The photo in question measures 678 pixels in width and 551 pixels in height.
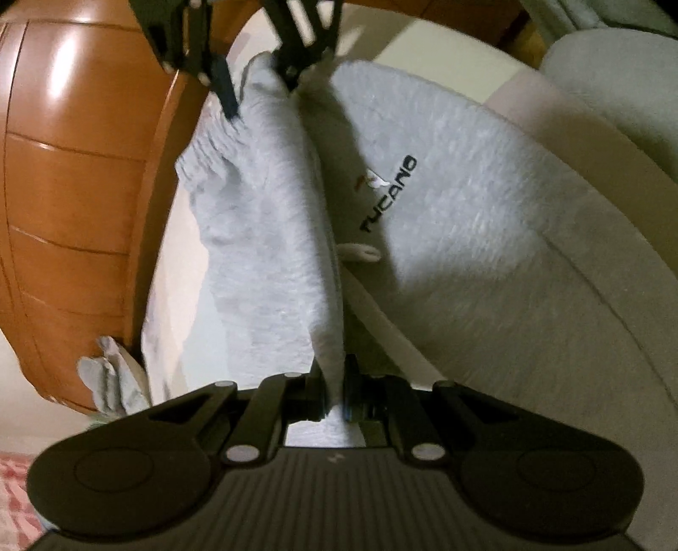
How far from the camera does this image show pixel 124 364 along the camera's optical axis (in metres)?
0.80

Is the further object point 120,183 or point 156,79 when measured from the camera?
point 120,183

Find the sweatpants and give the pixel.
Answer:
(487, 221)

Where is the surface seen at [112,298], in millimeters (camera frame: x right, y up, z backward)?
(-625, -33, -731)

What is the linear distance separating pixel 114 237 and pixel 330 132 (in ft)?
2.21

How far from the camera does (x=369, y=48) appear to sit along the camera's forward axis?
0.517 ft

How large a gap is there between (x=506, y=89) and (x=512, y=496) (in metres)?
0.14

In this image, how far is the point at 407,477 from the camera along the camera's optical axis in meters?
0.05

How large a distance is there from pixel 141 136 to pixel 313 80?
488mm

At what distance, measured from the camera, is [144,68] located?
379 mm

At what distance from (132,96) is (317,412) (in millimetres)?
613

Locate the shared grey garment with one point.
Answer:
(271, 237)

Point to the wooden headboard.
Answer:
(72, 178)

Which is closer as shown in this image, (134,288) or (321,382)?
(321,382)

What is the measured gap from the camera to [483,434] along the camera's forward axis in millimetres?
60

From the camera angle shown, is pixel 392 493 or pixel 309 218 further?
pixel 309 218

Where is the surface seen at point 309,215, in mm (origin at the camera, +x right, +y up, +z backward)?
(-11, 31, -135)

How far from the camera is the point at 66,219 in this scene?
0.52 meters

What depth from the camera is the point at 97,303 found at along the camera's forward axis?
720 mm

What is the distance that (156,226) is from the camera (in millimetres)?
619
